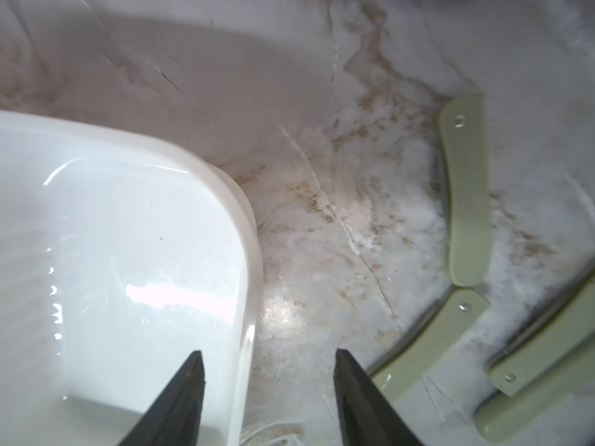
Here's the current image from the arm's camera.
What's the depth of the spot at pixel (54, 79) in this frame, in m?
About 0.133 m from the camera.
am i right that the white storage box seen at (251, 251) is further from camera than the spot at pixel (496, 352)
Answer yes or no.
no
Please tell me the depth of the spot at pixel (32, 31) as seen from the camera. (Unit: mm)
126 mm, roughly.
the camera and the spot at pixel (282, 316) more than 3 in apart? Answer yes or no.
yes
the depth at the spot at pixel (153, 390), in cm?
The depth is 18.3 cm.
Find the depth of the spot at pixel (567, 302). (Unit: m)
It's roughly 0.170 m from the lens.
